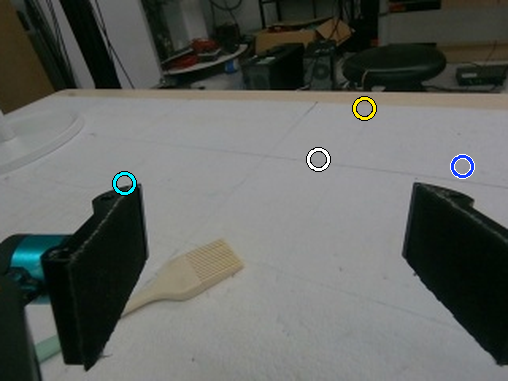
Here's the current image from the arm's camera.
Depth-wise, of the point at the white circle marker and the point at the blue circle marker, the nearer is the point at the blue circle marker.
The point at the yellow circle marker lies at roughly 38.2 centimeters from the camera.
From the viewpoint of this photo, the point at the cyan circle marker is 33.3 centimeters away.
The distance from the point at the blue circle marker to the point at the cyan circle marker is 29.3 centimeters.
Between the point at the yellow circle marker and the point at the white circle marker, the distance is 11.3 centimeters.
